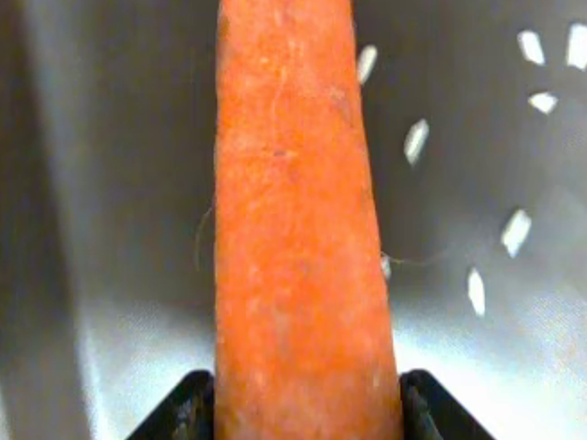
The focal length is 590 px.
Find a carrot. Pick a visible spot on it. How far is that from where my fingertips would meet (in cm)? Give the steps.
Where the fingertips would meet: at (301, 399), depth ≈ 9.5 cm
Carrot: at (309, 413), depth ≈ 7.1 cm
Ahead = object depth - fingertip depth = 7.1 - 9.5 = -2.4 cm
Right of the fingertips ≈ 0.1 cm
Down from the fingertips ≈ -0.7 cm
Total distance = √(ahead² + right² + down²) = √((-2.4)² + 0.1² + (-0.7)²) = 2.5 cm
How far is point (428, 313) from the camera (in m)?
0.11
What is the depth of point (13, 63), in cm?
9.8
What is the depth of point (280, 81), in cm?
8.2
